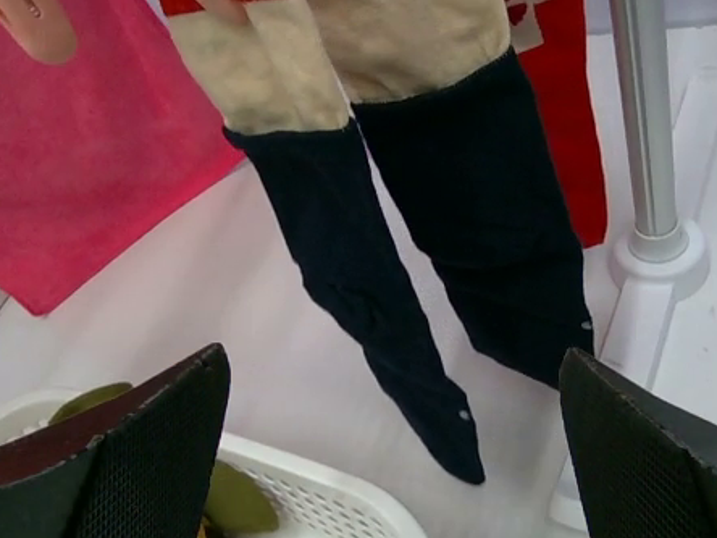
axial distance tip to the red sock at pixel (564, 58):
19 centimetres
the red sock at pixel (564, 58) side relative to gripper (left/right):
right
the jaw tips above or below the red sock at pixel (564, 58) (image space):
below
